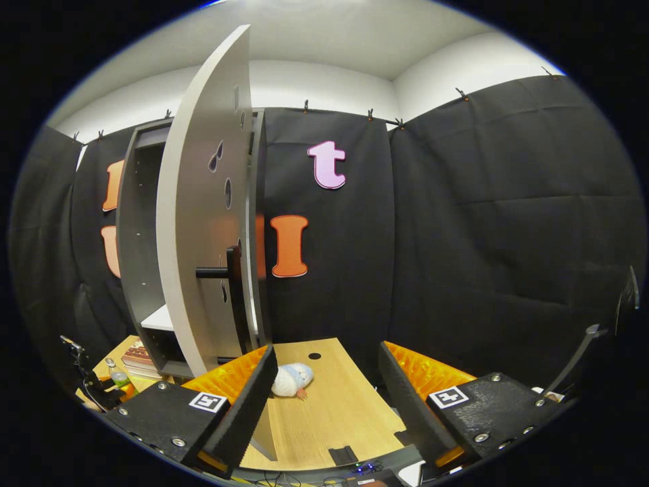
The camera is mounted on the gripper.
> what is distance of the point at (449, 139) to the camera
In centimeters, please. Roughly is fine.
approx. 74 cm
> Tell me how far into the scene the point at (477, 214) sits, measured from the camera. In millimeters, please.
approx. 660 mm
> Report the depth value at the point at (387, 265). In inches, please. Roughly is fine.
approx. 42 in
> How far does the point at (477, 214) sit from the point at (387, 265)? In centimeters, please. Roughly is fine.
approx. 54 cm
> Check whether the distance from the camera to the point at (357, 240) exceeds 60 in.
no
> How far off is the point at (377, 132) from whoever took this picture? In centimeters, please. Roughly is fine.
approx. 107 cm
